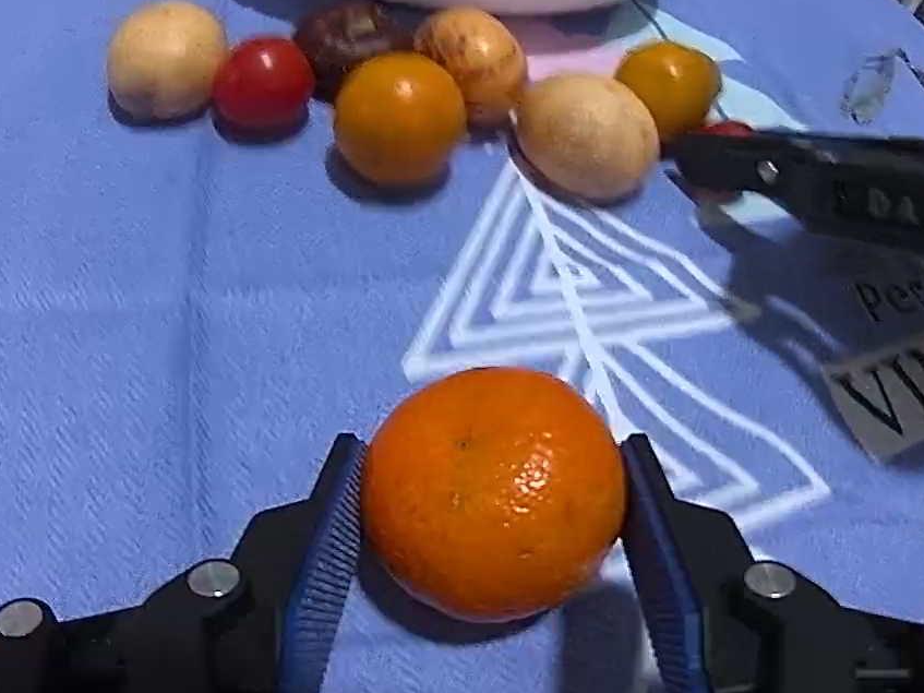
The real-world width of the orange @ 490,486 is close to 4.3 cm.
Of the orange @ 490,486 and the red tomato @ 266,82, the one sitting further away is the red tomato.
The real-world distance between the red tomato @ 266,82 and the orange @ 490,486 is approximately 13.9 cm.
